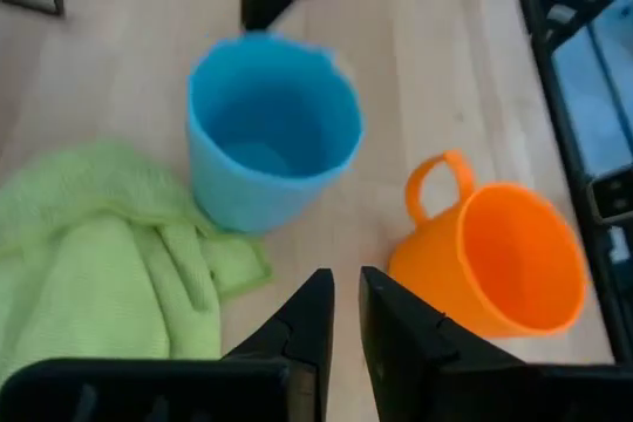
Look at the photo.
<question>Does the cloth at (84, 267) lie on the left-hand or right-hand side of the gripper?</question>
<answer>left</answer>
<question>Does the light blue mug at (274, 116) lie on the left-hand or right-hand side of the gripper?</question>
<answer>left</answer>
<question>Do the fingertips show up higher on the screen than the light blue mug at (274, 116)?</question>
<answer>nope</answer>
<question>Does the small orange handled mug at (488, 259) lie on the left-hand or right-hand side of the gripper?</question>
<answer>right</answer>
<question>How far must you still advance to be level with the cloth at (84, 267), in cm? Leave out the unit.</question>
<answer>7.4</answer>
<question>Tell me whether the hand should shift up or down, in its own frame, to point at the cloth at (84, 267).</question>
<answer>down</answer>
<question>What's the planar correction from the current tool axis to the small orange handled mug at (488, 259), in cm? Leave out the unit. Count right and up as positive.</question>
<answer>11.6, -6.3</answer>
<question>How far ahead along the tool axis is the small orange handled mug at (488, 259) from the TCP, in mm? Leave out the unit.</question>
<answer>140</answer>
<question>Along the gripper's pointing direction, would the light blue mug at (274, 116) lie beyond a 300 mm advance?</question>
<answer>nope</answer>
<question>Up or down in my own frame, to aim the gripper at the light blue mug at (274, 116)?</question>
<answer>up</answer>
